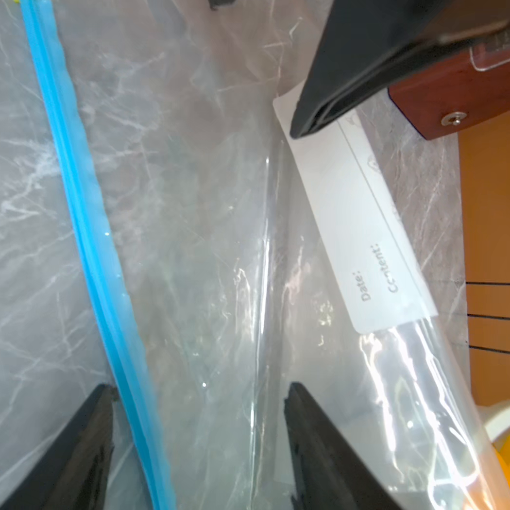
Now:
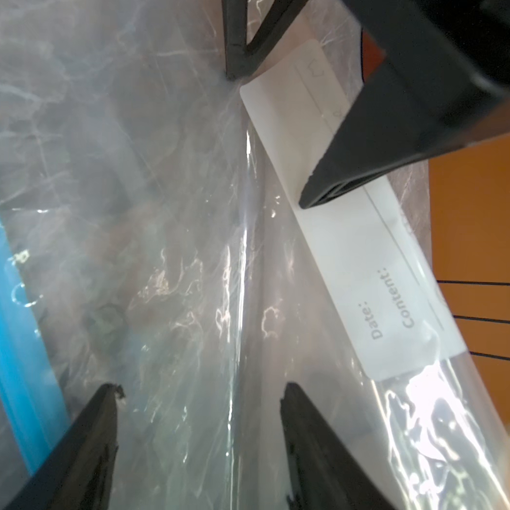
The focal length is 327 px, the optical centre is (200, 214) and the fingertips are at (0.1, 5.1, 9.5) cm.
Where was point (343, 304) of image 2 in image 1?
[340, 273]
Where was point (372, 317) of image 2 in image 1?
[363, 283]
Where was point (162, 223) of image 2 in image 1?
[221, 215]
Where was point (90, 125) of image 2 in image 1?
[175, 144]
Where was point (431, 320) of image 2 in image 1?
[410, 285]
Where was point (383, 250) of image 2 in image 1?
[375, 226]
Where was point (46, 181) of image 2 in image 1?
[149, 183]
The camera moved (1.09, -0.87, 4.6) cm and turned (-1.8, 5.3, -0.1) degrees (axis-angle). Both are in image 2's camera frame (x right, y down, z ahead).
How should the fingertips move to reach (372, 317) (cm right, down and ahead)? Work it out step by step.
In image 1: (363, 283)
Lens distortion: small
With the camera's turn undone = (363, 283) rotated by (1.8, -5.3, 0.1) degrees = (326, 270)
Shift in y = 270 - 317 = -47 px
Pixels from centre = 270 - 214 = 56 px
Depth = (focal length × move down - pixels from centre × move ahead) / shift = (327 × (-0.87) - 56 × 4.6) / (-47) = (-284.49 - 257.6) / (-47) = -542.09 / (-47) = 11.5 cm
Right of the camera ≈ 6.1 cm
Down from the camera ≈ 3.4 cm
Offset = (right, down, depth) - fingertips = (6.1, 3.4, 11.5) - (0.1, 5.1, 9.5) = (6.0, -1.7, 2.0) cm
Between the fingers? no
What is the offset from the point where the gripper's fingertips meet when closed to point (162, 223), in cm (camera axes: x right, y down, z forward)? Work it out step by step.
In image 1: (221, 215)
Lens distortion: small
With the camera's turn undone = (221, 215) rotated by (1.8, -5.3, 0.1) degrees = (191, 205)
Shift in x = 191 - 162 = 29 px
Pixels from centre = 191 - 200 = -9 px
Depth = (focal length × move right - pixels from centre × move ahead) / shift = (327 × 1.09 - (-9) × 4.6) / 29 = (356.43 - (-41.4)) / 29 = 397.83 / 29 = 13.7 cm
Right of the camera = (x - centre x) × depth / focal length = (162 - 200) × 13.7 / 327 = -1.6 cm
Down from the camera = (y - centre y) × depth / focal length = (223 - 214) × 13.7 / 327 = 0.4 cm
Offset = (right, down, depth) - fingertips = (-1.6, 0.4, 13.7) - (0.1, 5.1, 9.5) = (-1.7, -4.7, 4.2) cm
Between the fingers? no
